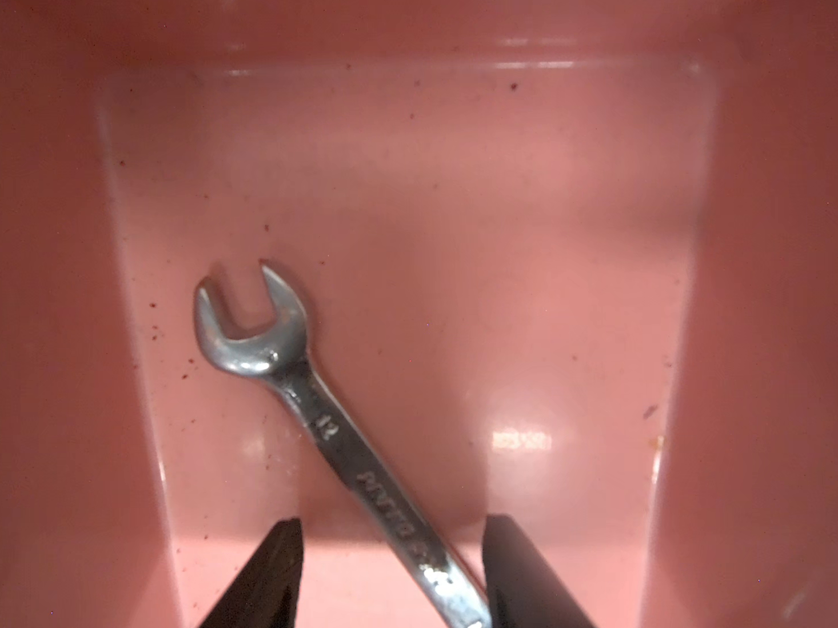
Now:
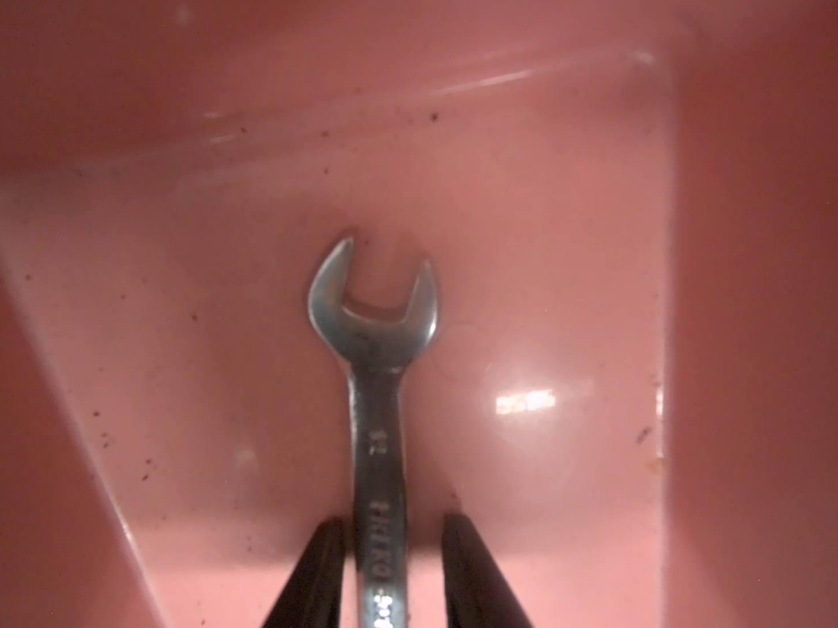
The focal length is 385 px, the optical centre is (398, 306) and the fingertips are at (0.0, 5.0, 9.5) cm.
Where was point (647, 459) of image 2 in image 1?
[650, 435]
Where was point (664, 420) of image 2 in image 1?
[670, 401]
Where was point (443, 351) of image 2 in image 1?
[485, 301]
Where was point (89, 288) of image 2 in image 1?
[175, 184]
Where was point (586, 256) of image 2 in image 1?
[622, 236]
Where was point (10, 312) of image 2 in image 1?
[100, 192]
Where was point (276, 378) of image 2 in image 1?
[329, 297]
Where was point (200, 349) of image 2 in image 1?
[265, 258]
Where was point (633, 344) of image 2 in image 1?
[651, 323]
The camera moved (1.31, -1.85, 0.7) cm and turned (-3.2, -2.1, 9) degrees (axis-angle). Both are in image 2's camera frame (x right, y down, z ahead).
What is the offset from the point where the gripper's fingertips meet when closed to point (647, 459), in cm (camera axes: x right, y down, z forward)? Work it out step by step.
Same point in image 1: (650, 435)
Lens distortion: small
With the camera's turn undone = (650, 435) rotated by (3.2, 2.1, -9) degrees = (683, 372)
Parallax in y = 372 - 459 = -87 px
Pixels from centre = 372 - 306 = 66 px
Depth = (focal length * move down - pixels from centre * move ahead) / parallax = (385 * (-1.85) - 66 * 0.7) / (-87) = (-712.25 - 46.2) / (-87) = -758.45 / (-87) = 8.7 cm
Right of the camera ≈ 5.6 cm
Down from the camera ≈ 3.2 cm
Offset = (right, down, depth) - fingertips = (5.6, 3.2, 8.7) - (0.0, 5.0, 9.5) = (5.6, -1.8, -0.8) cm
Would closing now pinch that exact spot? no
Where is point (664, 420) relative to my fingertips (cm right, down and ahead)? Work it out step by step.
Same point in image 1: (670, 401)
Lens distortion: small
With the camera's turn undone = (670, 401) rotated by (3.2, 2.1, -9) degrees = (699, 335)
Parallax in y = 335 - 420 = -85 px
Pixels from centre = 335 - 306 = 29 px
Depth = (focal length * move down - pixels from centre * move ahead) / parallax = (385 * (-1.85) - 29 * 0.7) / (-85) = (-712.25 - 20.3) / (-85) = -732.55 / (-85) = 8.6 cm
Right of the camera ≈ 6.0 cm
Down from the camera ≈ 2.4 cm
Offset = (right, down, depth) - fingertips = (6.0, 2.4, 8.6) - (0.0, 5.0, 9.5) = (6.0, -2.6, -0.9) cm
Would closing now pinch that exact spot? no
